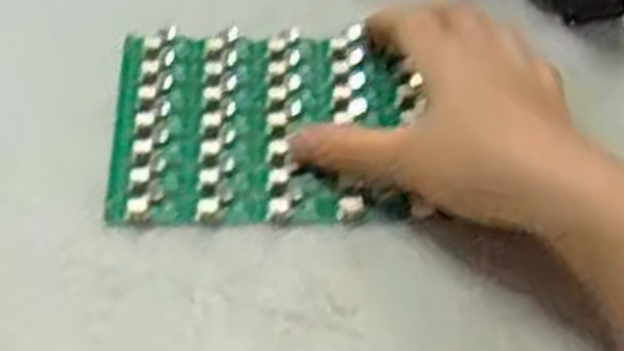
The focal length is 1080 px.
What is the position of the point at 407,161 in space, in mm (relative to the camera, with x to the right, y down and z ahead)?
(39, -6, 439)

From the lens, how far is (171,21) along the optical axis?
53.6 cm

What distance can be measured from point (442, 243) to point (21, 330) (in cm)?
17.5

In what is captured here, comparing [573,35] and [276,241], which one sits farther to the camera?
[573,35]

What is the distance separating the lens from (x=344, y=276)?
43.6 centimetres

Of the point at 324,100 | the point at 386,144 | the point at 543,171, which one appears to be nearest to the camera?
the point at 543,171

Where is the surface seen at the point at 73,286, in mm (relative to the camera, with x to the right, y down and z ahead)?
(-97, 45, 435)

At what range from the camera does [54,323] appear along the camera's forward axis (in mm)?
425

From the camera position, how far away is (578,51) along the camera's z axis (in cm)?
52.3

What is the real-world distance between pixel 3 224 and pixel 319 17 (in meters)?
0.19

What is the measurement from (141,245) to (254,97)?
0.09m

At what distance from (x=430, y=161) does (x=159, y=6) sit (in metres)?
0.18

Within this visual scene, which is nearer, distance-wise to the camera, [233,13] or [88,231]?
[88,231]

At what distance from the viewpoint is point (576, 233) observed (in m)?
0.39

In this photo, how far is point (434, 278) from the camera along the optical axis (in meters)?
0.43

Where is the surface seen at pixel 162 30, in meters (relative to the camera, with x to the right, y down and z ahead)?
(-0.072, -0.070, 0.521)

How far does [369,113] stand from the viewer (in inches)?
19.39

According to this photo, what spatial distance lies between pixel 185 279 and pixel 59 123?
10.9 centimetres

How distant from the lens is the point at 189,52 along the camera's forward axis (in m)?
0.51

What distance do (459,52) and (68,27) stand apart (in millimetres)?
198

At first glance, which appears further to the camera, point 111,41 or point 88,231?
point 111,41

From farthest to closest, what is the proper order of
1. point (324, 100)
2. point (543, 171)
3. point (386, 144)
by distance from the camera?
1. point (324, 100)
2. point (386, 144)
3. point (543, 171)

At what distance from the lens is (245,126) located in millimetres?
484
